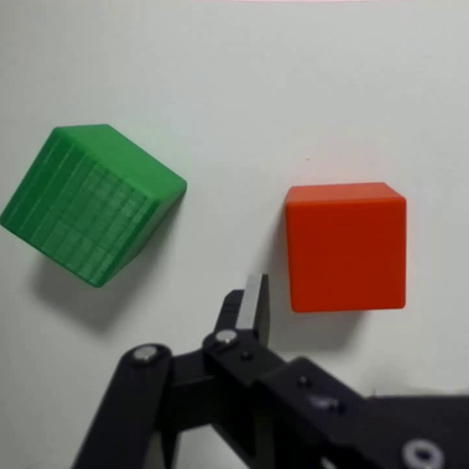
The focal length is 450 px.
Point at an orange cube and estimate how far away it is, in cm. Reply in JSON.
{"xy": [346, 256], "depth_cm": 18.3}
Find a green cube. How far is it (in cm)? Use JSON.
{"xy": [86, 202], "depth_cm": 17.8}
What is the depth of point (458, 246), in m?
0.235
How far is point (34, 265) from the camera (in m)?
0.238
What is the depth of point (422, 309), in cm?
24.4
